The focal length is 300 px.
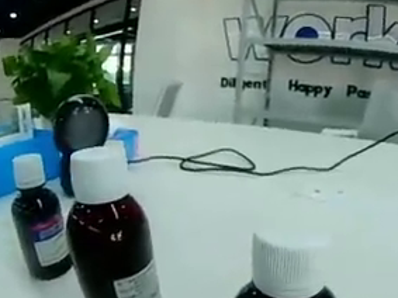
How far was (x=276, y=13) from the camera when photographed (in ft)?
8.443

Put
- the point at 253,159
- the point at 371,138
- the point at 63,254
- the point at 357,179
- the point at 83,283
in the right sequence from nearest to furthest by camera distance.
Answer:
the point at 83,283, the point at 63,254, the point at 357,179, the point at 253,159, the point at 371,138

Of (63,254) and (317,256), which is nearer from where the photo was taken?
(317,256)

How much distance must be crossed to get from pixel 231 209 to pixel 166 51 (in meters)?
3.221

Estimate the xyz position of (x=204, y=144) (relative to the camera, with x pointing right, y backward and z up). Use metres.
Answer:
(0.014, -0.743, 0.012)

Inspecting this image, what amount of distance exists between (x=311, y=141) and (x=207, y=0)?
2.743m

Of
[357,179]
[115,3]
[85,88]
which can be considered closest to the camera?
[357,179]

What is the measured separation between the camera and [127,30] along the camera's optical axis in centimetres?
425.0

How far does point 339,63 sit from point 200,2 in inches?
64.98

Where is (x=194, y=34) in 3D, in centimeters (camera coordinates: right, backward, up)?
(-10.9, -311.4, 124.1)

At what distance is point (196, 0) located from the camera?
118.56 inches

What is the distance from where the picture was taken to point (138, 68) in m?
3.581

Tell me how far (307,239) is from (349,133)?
163.5 cm

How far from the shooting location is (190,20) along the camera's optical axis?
10.146ft

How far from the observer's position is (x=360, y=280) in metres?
0.196

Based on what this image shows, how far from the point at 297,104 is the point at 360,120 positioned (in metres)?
0.598

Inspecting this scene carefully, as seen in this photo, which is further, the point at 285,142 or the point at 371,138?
the point at 371,138

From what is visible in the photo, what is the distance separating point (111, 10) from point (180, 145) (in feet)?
15.016

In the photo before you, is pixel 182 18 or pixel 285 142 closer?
pixel 285 142

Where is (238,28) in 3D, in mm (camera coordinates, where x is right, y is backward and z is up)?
(332, -2842, 1218)

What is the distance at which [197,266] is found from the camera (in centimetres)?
24.0

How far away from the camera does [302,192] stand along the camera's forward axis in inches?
15.82

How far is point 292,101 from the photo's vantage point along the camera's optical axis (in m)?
2.622
